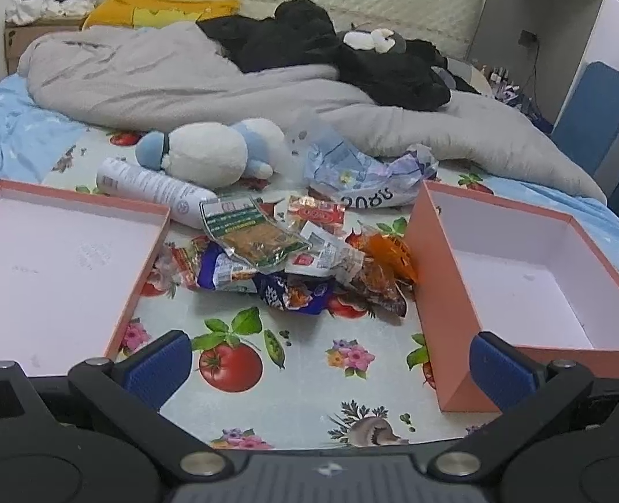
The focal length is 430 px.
Q1. How much extra depth does the deeper pink box at <535, 289> have over the fruit-patterned mat at <310, 364>?
Options: 30.4 centimeters | 20.0 centimeters
A1. 20.0 centimeters

Q2. Is it the case that point <157, 33> is closer to the camera than the shallow pink box lid at <15, 271>?
Options: No | Yes
A2. No

Q3. What depth does the camera see the white tube at <154, 187> at?
Options: 37.2 centimeters | 60.9 centimeters
A3. 60.9 centimeters

